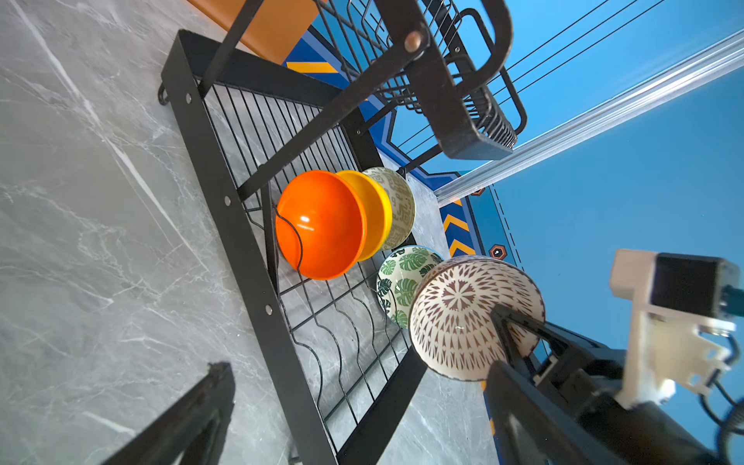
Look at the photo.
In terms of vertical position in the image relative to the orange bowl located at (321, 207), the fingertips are further down.
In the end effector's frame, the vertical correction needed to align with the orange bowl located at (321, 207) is 1.1 inches down.
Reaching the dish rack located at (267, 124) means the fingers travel 5.4 inches to the left, 1.7 inches up and 13.0 inches forward.
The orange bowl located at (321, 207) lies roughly 9.0 inches from the fingertips.
